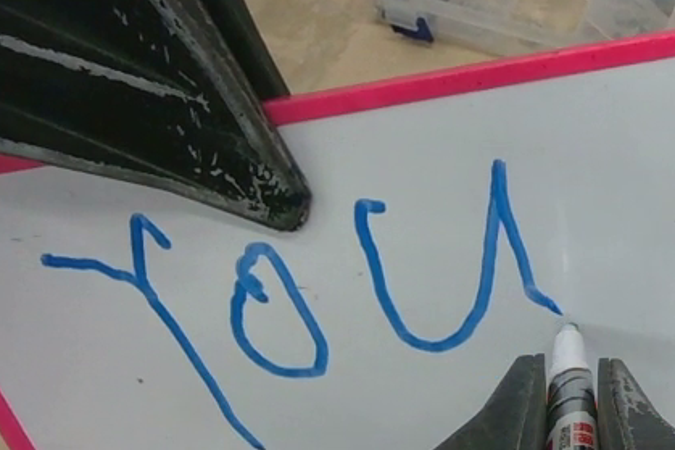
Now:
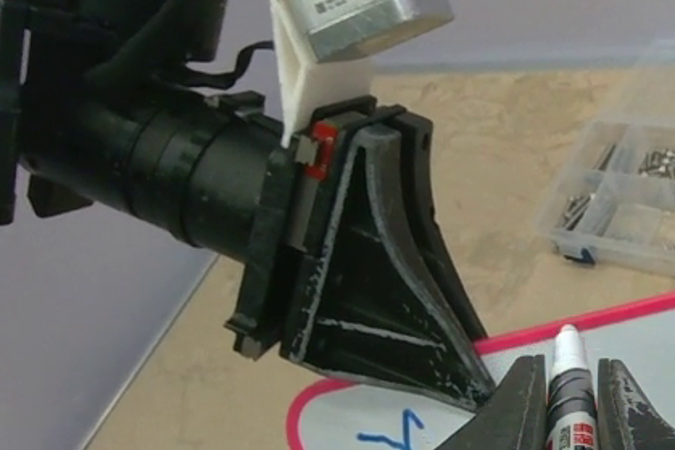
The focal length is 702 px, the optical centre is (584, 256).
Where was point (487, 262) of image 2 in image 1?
[281, 27]
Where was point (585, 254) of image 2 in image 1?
[421, 25]
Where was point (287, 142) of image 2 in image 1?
out of view
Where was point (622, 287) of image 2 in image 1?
hidden
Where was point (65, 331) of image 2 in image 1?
out of view
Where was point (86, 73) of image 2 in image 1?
moved
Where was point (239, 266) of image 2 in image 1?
out of view
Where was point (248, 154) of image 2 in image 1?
moved
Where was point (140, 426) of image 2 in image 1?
out of view
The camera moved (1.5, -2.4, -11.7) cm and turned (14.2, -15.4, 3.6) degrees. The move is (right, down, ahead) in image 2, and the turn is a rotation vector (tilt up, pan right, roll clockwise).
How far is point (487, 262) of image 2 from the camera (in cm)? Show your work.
Same point in image 1: (281, 27)
Lens distortion: small
With the camera's turn undone = (281, 27) rotated by (-14.2, 15.4, -3.6) degrees = (488, 230)
Shift in y = 230 − 262 = -32 px
Pixels from centre = 230 − 256 = -26 px
Depth = (focal length × move down − pixels from centre × move ahead) ÷ shift = (702 × (-2.4) − (-26) × (-11.7)) ÷ (-32) = (-1684.8 − 304.2) ÷ (-32) = -1989 ÷ (-32) = 62.2 cm
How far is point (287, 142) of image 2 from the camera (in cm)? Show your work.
Same point in image 1: out of view, so can't triangulate
Estimated depth ≈ 23.7 cm
